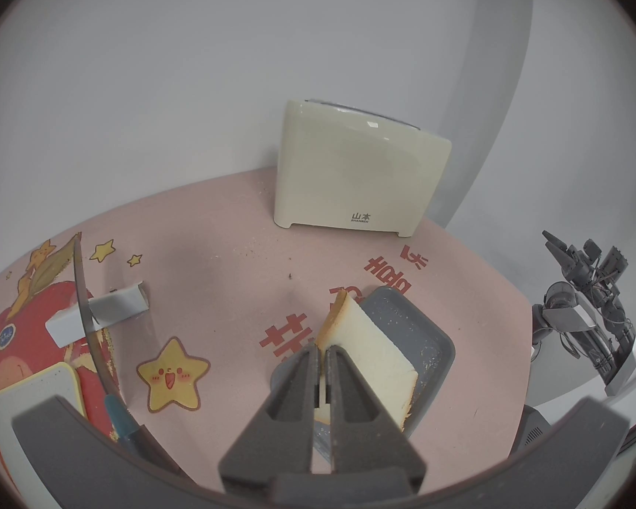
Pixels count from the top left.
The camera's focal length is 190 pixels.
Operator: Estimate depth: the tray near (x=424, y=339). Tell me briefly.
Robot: 18.2 cm from the camera.
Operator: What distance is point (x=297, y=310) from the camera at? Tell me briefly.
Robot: Close to 18.7 cm.
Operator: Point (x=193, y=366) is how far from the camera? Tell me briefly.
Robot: Depth: 13.0 cm.
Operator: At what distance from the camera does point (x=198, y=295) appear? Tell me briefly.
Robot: It's about 17.5 cm away.
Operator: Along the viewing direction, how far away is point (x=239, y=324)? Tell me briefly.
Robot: Point (x=239, y=324) sits about 16.5 cm away.
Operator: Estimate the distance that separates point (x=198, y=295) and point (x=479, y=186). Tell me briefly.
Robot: 101.5 cm
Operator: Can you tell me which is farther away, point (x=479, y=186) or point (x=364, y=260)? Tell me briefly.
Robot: Point (x=479, y=186) is deeper.
